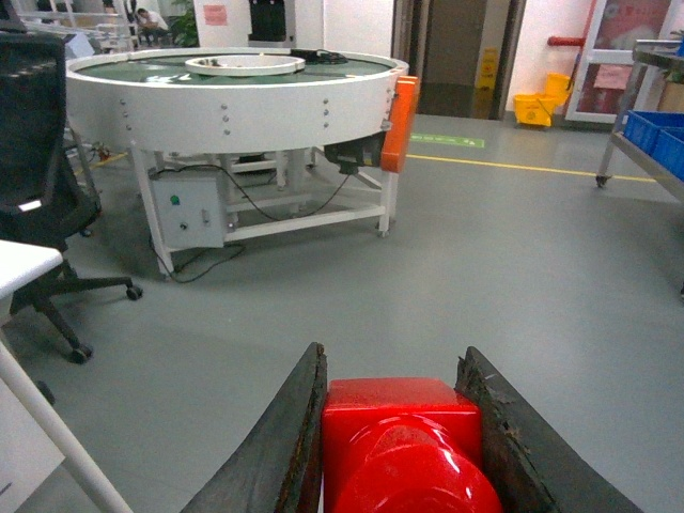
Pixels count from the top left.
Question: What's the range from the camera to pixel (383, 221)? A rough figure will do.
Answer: 233 cm

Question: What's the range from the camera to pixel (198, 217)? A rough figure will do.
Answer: 180 cm

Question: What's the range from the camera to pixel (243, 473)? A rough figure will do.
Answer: 6 cm

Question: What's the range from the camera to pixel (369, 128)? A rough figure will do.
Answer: 186 cm

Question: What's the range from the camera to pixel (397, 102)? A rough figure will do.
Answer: 195 cm

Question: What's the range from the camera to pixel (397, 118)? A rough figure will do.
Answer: 195 cm

